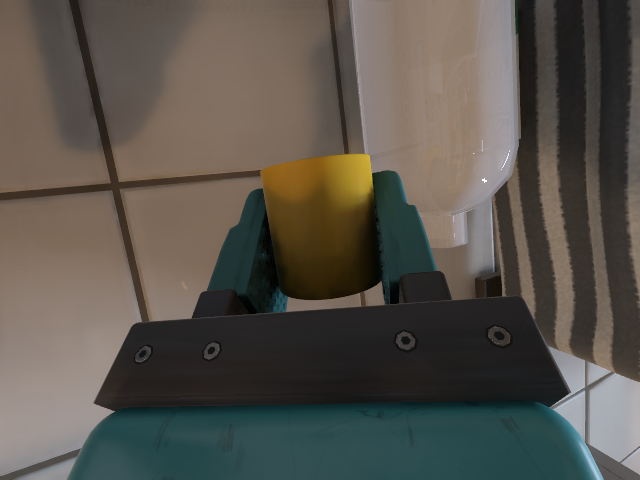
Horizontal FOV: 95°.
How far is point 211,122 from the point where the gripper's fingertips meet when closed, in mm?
106

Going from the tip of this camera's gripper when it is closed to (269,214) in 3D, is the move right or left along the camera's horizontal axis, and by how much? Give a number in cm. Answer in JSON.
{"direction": "left", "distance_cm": 2.2}

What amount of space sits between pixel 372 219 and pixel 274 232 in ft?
0.114

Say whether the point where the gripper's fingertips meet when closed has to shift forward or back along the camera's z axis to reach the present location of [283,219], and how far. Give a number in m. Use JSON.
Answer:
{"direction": "back", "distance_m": 0.034}

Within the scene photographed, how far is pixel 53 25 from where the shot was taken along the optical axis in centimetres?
14.9

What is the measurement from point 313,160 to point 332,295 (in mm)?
44

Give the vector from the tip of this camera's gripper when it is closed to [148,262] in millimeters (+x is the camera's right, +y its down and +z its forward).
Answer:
(-106, 25, 44)

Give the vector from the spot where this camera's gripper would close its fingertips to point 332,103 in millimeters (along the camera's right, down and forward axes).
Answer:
(5, -86, 78)

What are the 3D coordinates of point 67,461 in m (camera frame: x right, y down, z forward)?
(-0.146, 0.128, 0.169)

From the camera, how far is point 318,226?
9.3cm

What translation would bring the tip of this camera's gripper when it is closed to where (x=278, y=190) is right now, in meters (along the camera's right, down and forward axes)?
(-0.017, -0.005, -0.035)

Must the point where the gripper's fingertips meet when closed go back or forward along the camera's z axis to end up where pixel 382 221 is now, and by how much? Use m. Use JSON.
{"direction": "back", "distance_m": 0.036}

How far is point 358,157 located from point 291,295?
0.171ft

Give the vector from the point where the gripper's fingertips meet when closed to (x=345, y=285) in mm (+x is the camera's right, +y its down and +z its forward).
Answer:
(5, 27, -35)

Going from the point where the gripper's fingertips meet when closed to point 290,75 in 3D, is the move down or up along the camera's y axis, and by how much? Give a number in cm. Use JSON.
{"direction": "up", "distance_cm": 9.9}

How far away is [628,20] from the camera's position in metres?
0.154

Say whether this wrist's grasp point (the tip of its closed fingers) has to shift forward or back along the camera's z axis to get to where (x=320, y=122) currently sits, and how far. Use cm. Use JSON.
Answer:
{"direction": "forward", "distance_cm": 7.6}

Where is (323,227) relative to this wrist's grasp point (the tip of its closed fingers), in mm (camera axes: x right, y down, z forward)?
(-2, 8, -38)

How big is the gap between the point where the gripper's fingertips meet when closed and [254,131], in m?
0.096

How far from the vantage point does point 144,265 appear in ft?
0.570
